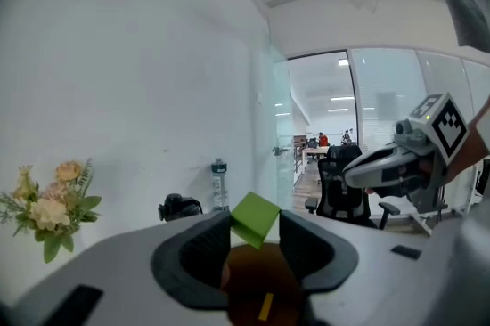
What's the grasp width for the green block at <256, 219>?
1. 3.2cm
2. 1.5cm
1.
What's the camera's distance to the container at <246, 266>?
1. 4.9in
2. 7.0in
2.
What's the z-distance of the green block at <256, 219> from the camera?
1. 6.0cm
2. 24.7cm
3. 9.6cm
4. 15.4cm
3.
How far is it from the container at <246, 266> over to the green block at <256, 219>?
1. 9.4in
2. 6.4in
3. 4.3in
2.
